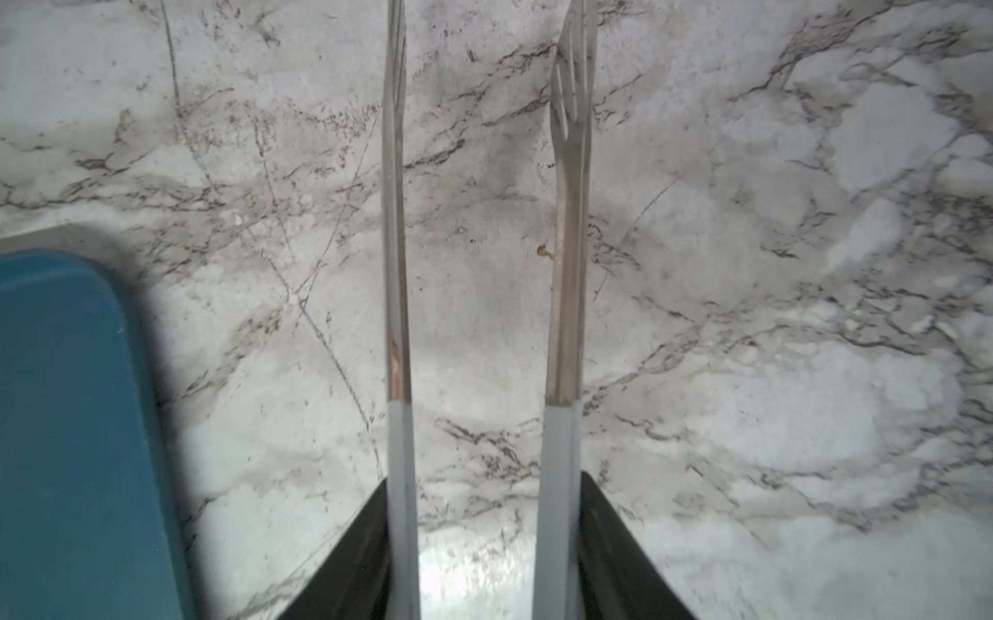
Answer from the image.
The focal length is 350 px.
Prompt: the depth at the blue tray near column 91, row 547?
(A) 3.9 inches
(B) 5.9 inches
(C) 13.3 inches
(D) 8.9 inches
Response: (B)

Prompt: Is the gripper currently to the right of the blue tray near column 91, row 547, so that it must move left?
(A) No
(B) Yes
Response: (B)

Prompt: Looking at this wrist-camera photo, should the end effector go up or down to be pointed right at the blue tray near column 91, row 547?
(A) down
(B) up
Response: (A)

